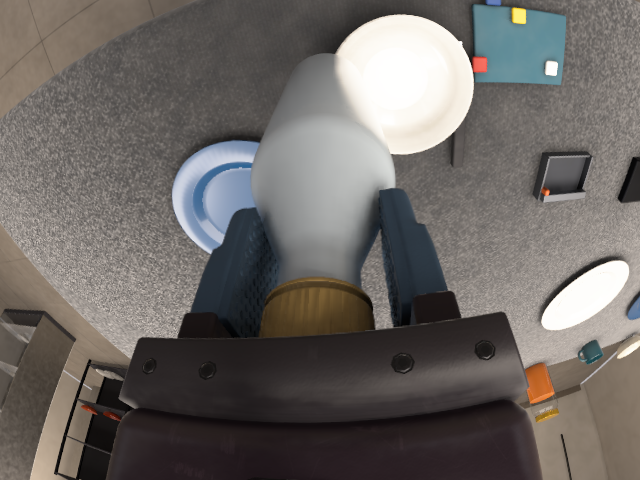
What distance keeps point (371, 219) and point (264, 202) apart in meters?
0.04

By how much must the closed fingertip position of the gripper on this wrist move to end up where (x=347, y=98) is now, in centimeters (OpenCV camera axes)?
(1.2, -6.9, 1.7)

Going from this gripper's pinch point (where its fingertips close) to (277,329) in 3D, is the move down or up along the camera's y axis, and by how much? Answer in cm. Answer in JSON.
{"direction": "down", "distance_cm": 2.5}

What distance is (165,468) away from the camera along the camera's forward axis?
47 millimetres

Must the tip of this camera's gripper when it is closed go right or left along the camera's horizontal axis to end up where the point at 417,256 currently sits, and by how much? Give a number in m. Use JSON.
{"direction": "right", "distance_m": 0.026}

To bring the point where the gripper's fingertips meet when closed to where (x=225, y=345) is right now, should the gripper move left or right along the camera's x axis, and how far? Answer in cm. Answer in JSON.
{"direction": "left", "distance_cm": 2.4}

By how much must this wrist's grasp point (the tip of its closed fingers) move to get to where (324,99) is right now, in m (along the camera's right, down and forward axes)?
(0.000, -0.065, 0.009)

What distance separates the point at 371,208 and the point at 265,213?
0.04 m

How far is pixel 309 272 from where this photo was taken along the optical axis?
0.09m

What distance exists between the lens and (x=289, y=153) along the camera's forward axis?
11.7cm

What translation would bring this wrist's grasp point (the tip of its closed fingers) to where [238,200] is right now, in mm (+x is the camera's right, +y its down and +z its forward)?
(-123, -56, 324)

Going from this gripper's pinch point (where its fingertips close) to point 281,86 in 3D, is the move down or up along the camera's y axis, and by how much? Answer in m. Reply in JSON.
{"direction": "up", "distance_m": 0.181}

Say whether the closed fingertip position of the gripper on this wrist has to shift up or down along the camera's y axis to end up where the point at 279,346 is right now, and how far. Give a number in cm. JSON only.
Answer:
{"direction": "down", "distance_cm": 2.6}

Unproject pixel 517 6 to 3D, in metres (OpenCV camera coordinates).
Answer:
(0.235, -0.278, 0.247)

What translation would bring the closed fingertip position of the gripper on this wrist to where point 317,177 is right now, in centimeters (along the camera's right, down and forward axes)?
(-0.3, -1.9, -2.2)

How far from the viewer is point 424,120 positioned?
35.0 centimetres

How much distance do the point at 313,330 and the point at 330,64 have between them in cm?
20.1

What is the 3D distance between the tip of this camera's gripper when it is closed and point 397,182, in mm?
332

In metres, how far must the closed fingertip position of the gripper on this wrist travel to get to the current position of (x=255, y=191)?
0.04

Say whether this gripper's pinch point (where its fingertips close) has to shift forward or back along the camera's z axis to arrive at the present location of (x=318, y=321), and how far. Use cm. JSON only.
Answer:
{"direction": "back", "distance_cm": 5.7}
